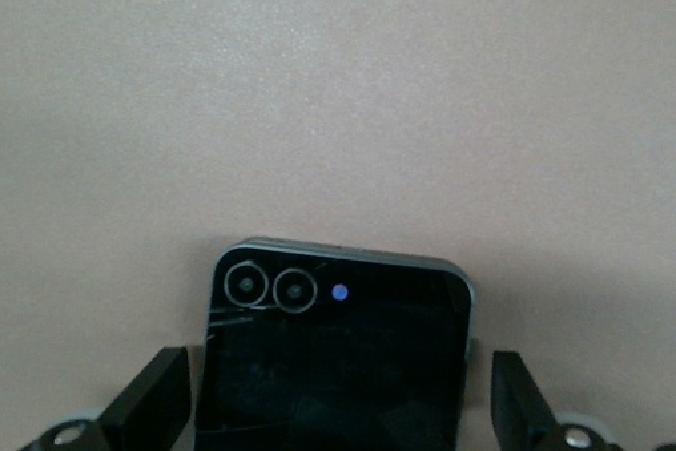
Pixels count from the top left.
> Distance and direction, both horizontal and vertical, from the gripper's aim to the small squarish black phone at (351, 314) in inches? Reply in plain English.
The sideways and vertical offset from the gripper's axis to the small squarish black phone at (351, 314) is 0.1 inches right and 1.0 inches up.
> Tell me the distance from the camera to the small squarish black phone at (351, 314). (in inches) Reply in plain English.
By my estimate, the small squarish black phone at (351, 314) is 5.4 inches from the camera.
